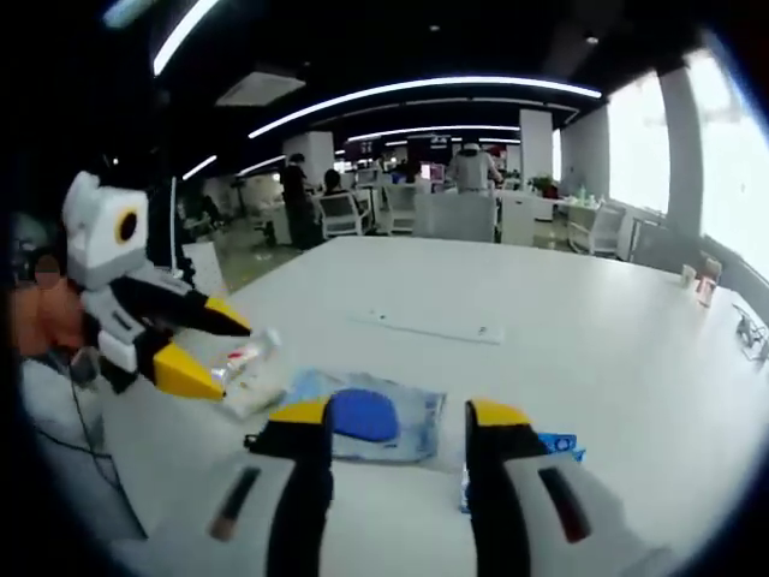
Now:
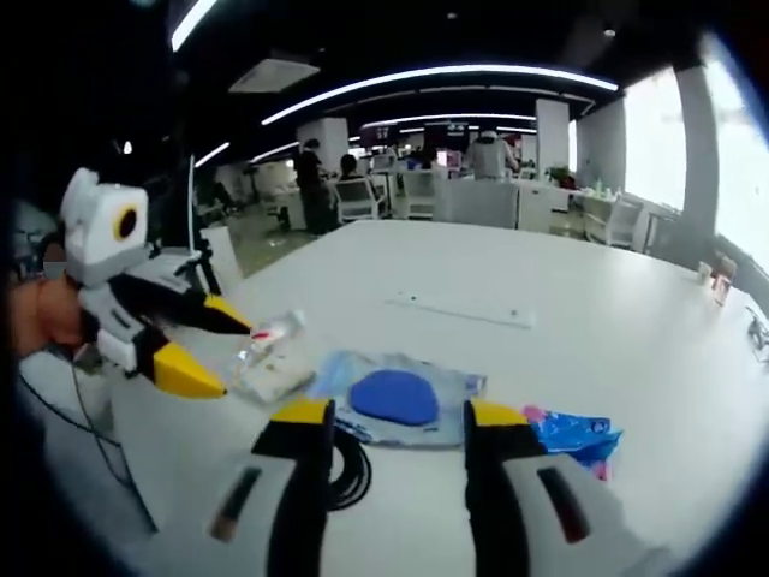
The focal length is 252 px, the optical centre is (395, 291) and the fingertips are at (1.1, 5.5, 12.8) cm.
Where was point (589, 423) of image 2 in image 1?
[553, 440]
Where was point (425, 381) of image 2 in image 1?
[388, 399]
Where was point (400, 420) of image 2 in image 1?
[362, 436]
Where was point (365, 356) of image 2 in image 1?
[332, 375]
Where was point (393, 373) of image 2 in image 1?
[357, 391]
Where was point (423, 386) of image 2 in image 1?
[385, 404]
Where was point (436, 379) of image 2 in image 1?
[398, 397]
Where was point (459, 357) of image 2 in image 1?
[423, 375]
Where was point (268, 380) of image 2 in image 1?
[242, 397]
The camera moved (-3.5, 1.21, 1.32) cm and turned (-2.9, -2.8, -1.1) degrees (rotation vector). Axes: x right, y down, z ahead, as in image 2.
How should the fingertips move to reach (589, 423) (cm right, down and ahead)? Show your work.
In image 1: (553, 440)
Lens distortion: too large to triangulate
Depth ≈ 20.1 cm
Right of the camera ≈ 23.1 cm
Down from the camera ≈ 15.7 cm
From the fingertips = (right, down, depth) - fingertips = (23.1, 15.7, 20.1) - (1.1, 5.5, 12.8) = (22.0, 10.2, 7.3) cm
Between the fingers? no
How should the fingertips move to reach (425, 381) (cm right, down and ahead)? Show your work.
In image 1: (388, 399)
Lens distortion: too large to triangulate
Depth ≈ 30.0 cm
Right of the camera ≈ 3.8 cm
Down from the camera ≈ 11.3 cm
From the fingertips = (right, down, depth) - fingertips = (3.8, 11.3, 30.0) - (1.1, 5.5, 12.8) = (2.7, 5.8, 17.2) cm
Between the fingers? no
